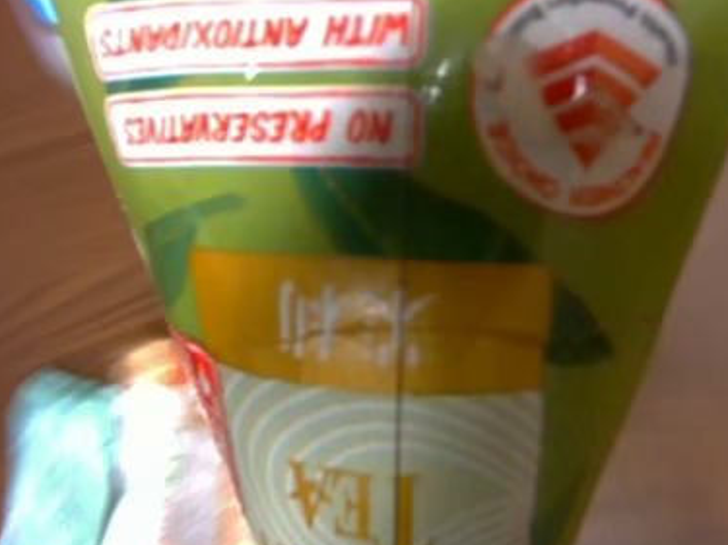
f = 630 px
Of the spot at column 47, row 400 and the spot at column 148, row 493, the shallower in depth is the spot at column 148, row 493.
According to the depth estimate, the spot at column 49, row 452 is 15.0 inches from the camera.
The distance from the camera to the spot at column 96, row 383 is 16.5 inches.
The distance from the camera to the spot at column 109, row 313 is 16.4 inches.
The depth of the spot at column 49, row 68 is 17.1 inches.
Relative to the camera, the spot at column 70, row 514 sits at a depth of 14.8 inches.
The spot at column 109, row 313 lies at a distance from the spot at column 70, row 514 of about 4.9 inches.
